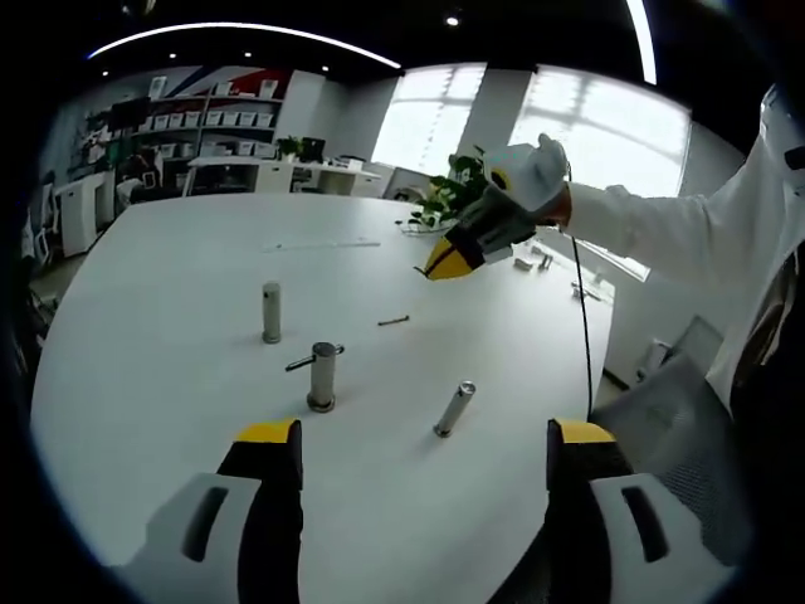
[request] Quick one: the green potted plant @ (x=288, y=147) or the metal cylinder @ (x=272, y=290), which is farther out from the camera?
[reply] The green potted plant
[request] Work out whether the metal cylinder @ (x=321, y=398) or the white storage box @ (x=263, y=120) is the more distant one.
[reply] The white storage box
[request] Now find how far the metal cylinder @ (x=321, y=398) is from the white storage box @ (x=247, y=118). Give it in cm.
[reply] 526.2 centimetres
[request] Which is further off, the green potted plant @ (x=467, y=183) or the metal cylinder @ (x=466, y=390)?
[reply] The green potted plant
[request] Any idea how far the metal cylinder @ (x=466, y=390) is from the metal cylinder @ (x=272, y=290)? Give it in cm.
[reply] 20.4 centimetres
